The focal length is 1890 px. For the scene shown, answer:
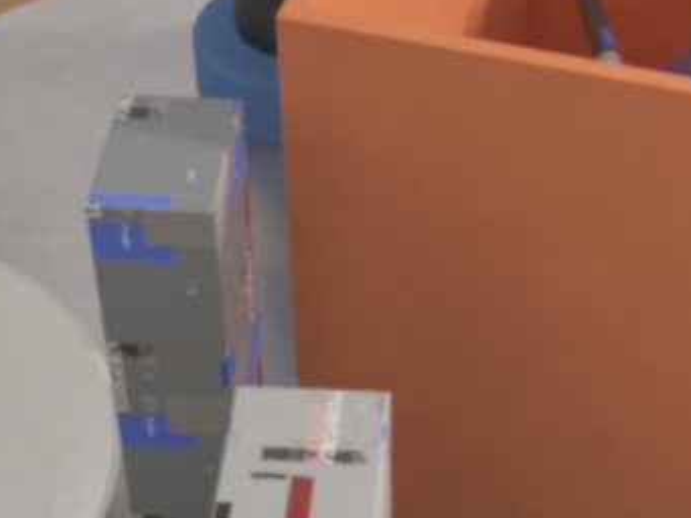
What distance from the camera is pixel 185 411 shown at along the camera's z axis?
569mm

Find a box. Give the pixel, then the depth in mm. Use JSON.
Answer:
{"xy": [175, 322], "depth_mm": 544}

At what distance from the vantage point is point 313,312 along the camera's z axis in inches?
24.12

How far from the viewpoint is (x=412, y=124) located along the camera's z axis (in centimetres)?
54.7

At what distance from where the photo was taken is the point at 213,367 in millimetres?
555

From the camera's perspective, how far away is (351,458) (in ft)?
1.59

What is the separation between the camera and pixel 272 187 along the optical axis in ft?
2.69

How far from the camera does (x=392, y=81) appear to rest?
1.768ft
